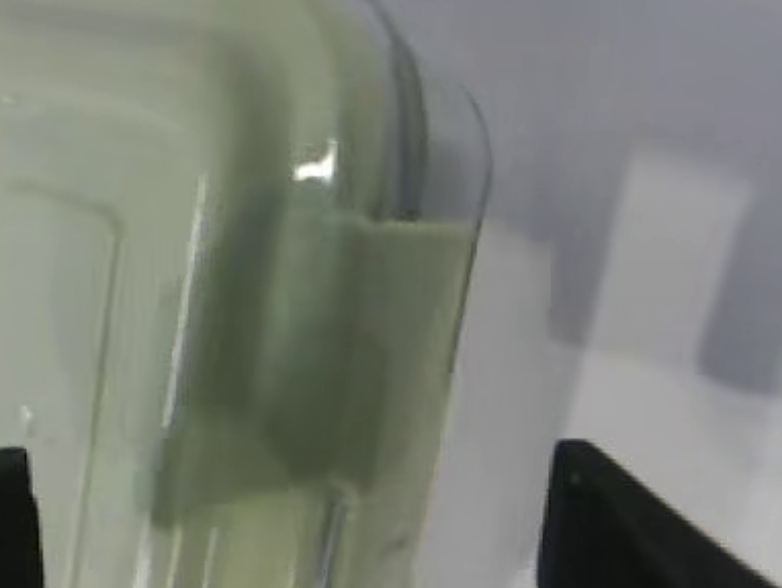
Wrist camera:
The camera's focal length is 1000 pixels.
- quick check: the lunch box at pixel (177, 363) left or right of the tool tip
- Left
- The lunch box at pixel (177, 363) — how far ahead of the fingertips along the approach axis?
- 15mm
